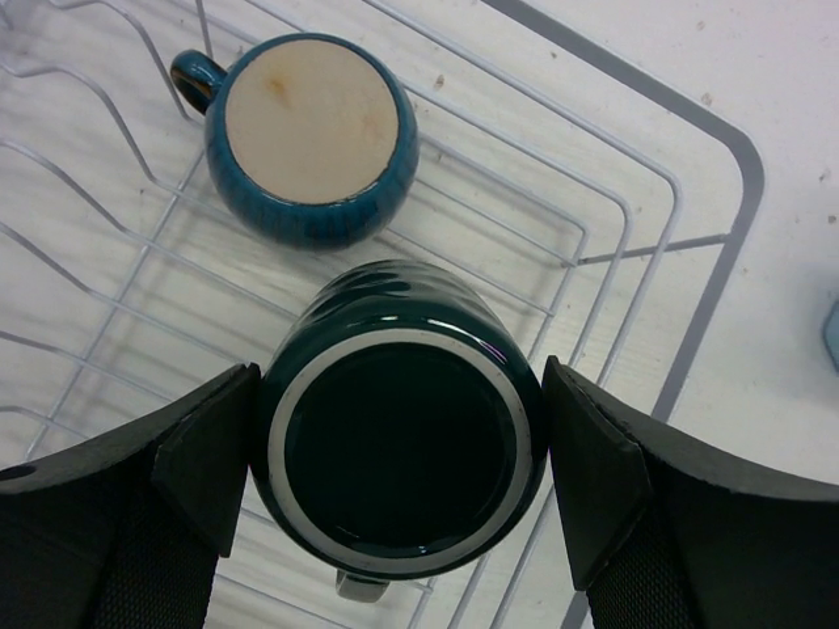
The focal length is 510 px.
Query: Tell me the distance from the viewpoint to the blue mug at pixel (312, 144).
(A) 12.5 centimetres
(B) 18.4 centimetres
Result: (B) 18.4 centimetres
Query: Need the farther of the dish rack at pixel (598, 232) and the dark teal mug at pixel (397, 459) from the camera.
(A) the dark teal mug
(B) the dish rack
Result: (B) the dish rack
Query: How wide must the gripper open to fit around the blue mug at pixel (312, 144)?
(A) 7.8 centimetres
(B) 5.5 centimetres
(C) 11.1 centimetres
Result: (A) 7.8 centimetres
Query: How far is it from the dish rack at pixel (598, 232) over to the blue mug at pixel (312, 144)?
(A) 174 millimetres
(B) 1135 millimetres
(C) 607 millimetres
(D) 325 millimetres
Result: (A) 174 millimetres
